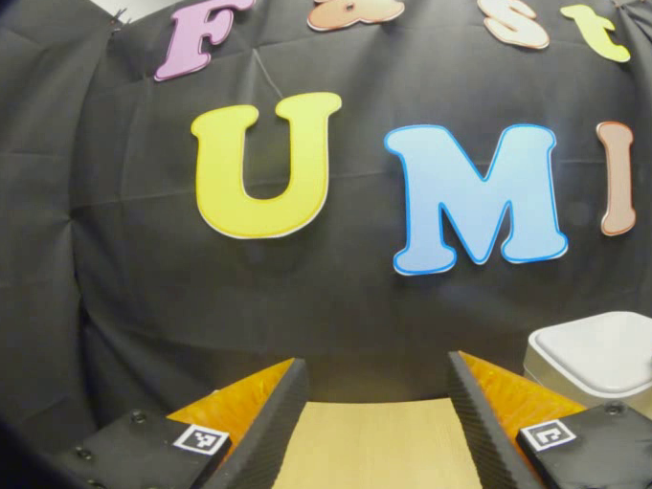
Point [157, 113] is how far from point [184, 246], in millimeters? ~405mm.
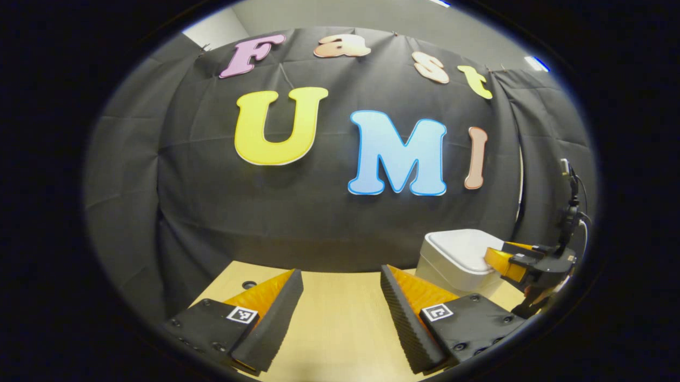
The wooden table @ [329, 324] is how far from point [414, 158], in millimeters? ~663mm.
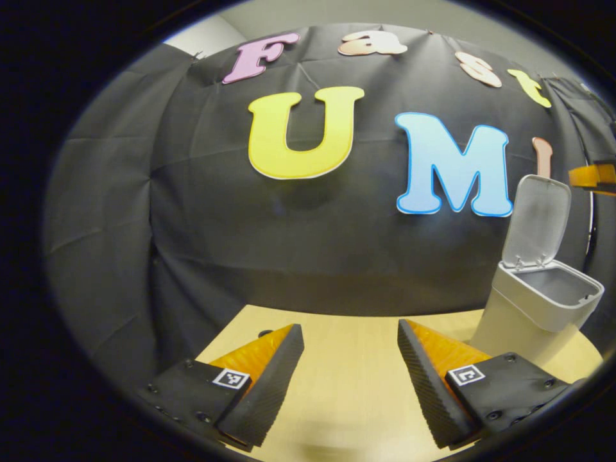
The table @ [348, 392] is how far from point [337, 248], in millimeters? ~414mm.
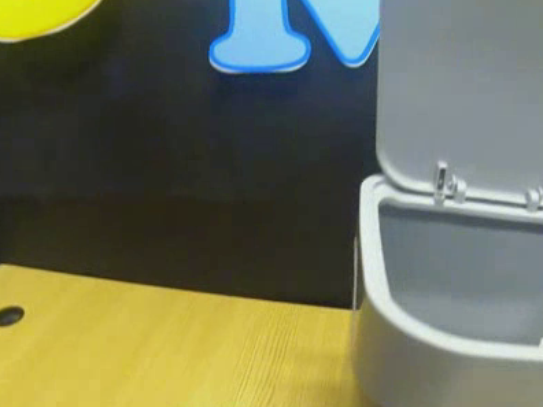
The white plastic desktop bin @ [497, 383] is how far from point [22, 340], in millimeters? ~578mm.
